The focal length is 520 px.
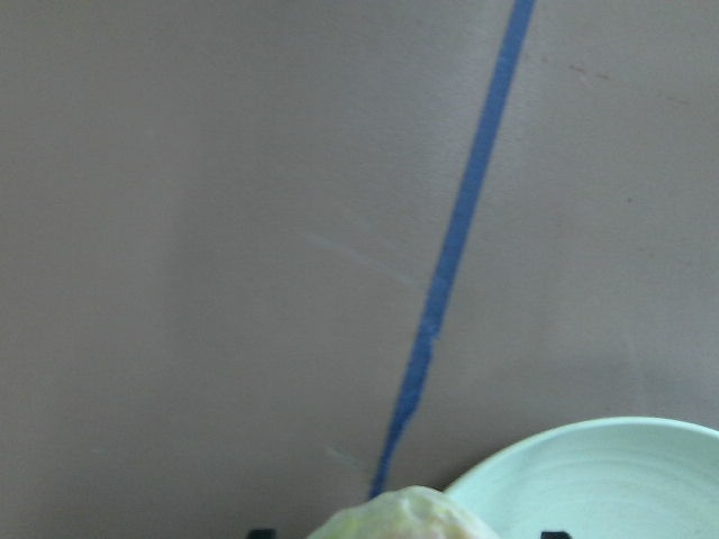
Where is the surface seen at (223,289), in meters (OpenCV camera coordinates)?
(-0.062, 0.010, 0.235)

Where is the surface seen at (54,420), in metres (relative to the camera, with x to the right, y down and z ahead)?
(-0.132, 0.066, 0.223)

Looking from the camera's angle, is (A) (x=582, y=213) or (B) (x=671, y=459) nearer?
(B) (x=671, y=459)

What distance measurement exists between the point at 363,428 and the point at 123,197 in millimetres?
151

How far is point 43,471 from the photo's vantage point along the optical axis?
0.722 ft

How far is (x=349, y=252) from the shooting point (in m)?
0.24

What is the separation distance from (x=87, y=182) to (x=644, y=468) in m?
0.28

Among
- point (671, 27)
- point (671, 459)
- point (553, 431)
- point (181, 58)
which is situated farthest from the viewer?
point (671, 27)

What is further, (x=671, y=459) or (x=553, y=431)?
(x=671, y=459)

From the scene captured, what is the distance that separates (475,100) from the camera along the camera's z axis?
256 mm

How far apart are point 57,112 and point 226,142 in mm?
78

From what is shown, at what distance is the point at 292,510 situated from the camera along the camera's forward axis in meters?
0.23

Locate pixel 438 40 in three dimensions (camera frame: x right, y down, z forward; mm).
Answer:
(39, -113, 259)

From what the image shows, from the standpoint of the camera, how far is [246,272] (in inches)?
9.34

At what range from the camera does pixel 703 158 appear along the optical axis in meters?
0.26

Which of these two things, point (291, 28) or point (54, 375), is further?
point (291, 28)

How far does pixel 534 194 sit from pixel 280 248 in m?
0.12

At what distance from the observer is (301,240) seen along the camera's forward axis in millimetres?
241

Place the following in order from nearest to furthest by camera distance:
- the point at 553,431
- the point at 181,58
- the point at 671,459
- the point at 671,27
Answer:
1. the point at 553,431
2. the point at 671,459
3. the point at 181,58
4. the point at 671,27

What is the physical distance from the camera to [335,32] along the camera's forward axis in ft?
0.84

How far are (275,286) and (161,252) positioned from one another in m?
0.05

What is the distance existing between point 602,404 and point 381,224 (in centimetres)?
13.2

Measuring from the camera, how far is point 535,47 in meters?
0.26
